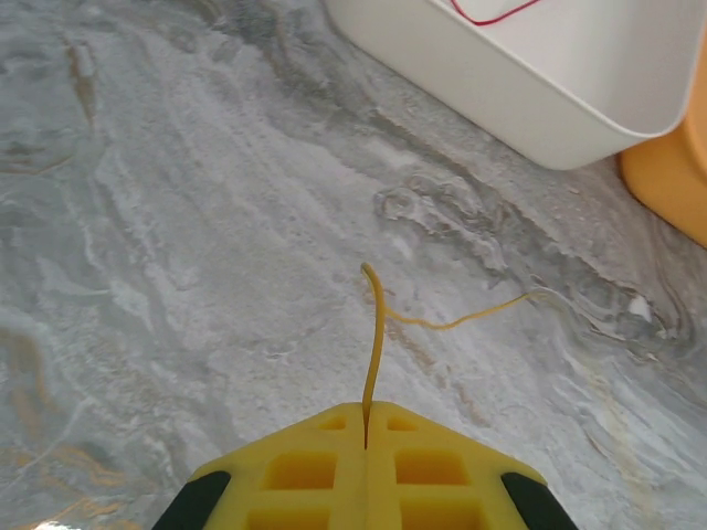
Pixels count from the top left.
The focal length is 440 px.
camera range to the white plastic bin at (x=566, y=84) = 353 mm.
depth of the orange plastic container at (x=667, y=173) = 306 mm.
